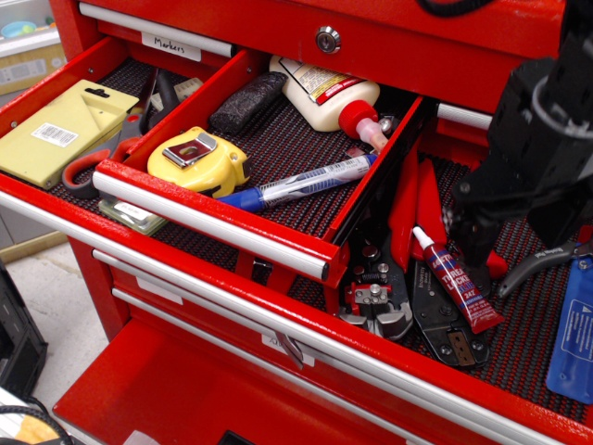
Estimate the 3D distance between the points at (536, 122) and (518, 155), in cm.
2.4
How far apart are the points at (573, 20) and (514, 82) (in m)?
0.041
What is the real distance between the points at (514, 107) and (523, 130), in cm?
1.2
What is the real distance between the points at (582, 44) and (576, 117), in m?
0.031
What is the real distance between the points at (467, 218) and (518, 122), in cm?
5.3
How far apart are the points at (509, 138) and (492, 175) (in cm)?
2.1
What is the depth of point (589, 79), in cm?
22.9
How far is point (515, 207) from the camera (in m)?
0.297
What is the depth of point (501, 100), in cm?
28.4
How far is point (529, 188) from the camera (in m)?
0.280
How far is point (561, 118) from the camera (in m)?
0.245
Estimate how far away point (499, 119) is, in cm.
28.9
